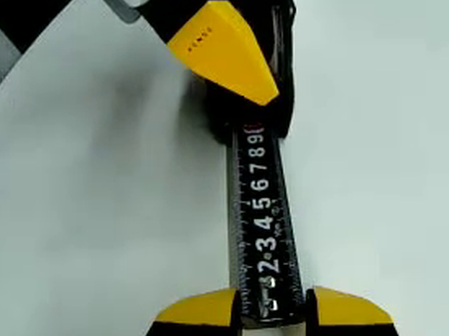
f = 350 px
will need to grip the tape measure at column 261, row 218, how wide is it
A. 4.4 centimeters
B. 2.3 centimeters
B.

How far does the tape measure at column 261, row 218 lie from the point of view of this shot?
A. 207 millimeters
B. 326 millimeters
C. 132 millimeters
C.

